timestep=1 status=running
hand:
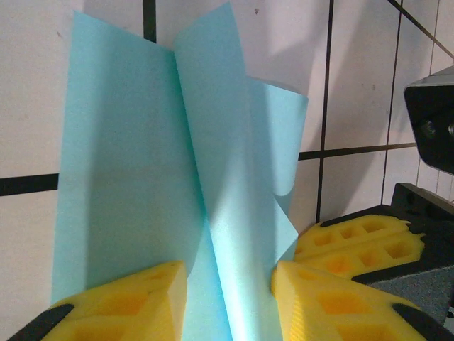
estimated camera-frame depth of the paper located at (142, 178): 8.3 cm
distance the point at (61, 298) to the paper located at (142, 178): 3.7 cm
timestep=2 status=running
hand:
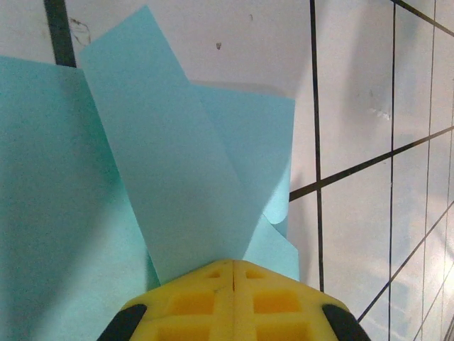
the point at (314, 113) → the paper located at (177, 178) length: 7.7 cm
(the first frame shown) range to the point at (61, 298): 7.2 cm
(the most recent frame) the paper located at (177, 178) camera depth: 7.7 cm
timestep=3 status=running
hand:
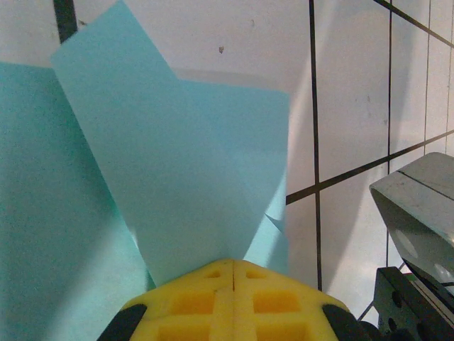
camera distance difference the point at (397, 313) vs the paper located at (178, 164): 4.1 cm
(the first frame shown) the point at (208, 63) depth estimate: 7.6 cm
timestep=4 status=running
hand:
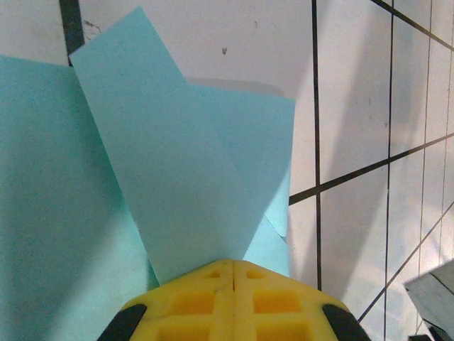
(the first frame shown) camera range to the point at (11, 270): 6.4 cm
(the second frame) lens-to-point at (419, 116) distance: 23.7 cm
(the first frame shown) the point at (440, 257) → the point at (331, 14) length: 12.0 cm
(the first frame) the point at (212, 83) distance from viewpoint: 7.7 cm
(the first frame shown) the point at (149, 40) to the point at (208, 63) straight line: 1.9 cm
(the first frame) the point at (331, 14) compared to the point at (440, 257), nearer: the point at (440, 257)
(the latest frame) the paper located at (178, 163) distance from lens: 7.4 cm
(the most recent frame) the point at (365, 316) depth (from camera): 19.3 cm
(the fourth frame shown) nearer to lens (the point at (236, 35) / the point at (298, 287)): the point at (298, 287)
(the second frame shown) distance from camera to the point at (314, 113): 12.6 cm
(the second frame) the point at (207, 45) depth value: 8.4 cm
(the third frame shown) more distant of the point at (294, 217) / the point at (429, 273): the point at (294, 217)
